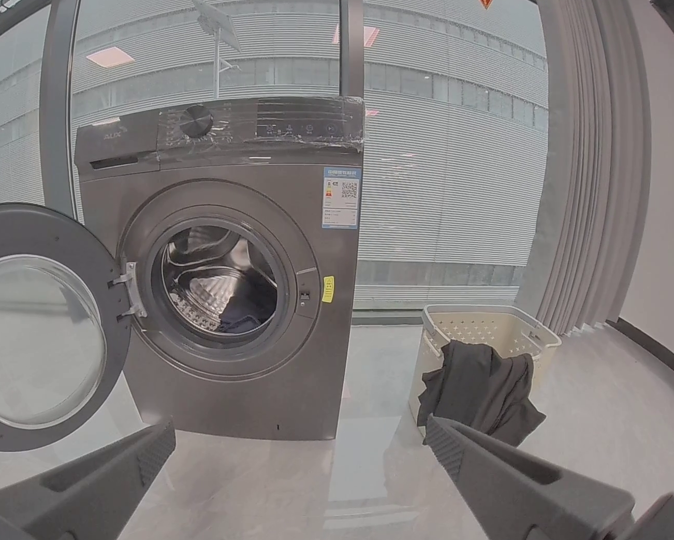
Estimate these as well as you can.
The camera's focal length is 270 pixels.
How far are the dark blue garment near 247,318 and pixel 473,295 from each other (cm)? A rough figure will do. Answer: 136
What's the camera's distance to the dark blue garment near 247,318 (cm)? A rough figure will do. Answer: 67
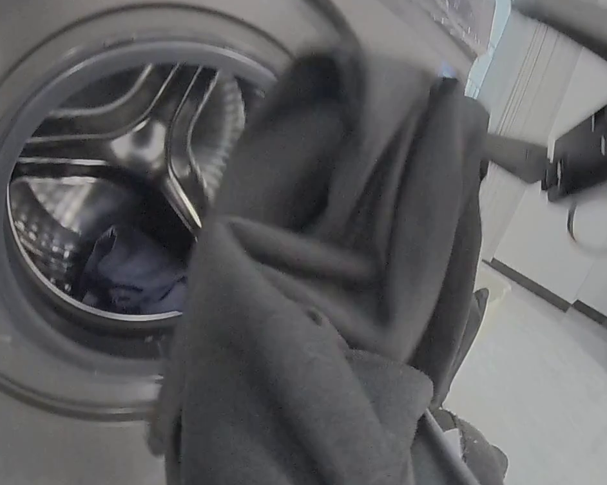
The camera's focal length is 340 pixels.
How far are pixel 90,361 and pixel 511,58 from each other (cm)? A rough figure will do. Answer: 181
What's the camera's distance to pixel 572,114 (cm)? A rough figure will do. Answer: 177
